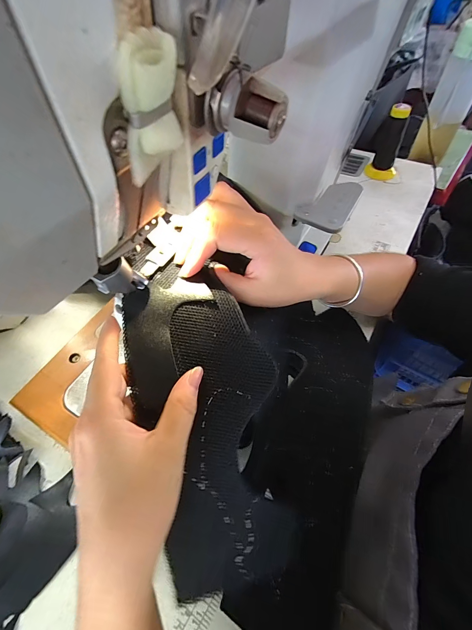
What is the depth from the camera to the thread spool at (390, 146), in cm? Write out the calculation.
Edge pixels: (405, 103), (377, 180)
Actual size parallel to the image plane ≈ 15.5 cm
Size in the image = √((405 − 377)² + (180 − 103)²) = 82 px
Focal length ≈ 290 px
Depth = focal length × actual size / size in the image = 290 × 15.5 / 82 = 54.8 cm
